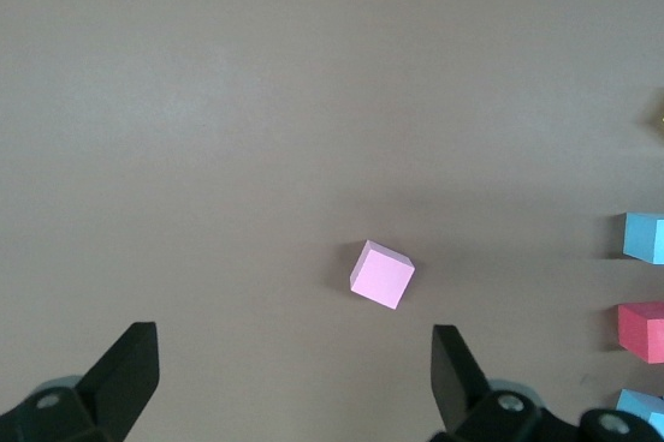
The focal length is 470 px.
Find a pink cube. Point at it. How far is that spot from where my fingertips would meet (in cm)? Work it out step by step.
Where the fingertips would meet: pixel (294, 351), depth ~ 16.4 cm
Pink cube: pixel (380, 278), depth ~ 59.7 cm
Forward = object depth - fingertip depth = 59.7 - 16.4 = 43.3 cm
Right of the fingertips ~ 8.3 cm
Down from the fingertips ~ 6.9 cm
Distance = sqrt(forward**2 + right**2 + down**2) = sqrt(43.3**2 + 8.3**2 + 6.9**2) = 44.6 cm
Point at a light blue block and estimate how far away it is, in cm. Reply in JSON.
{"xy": [660, 239], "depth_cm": 59.4}
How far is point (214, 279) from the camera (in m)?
0.655
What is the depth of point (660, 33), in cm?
64.1
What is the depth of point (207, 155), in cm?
64.3
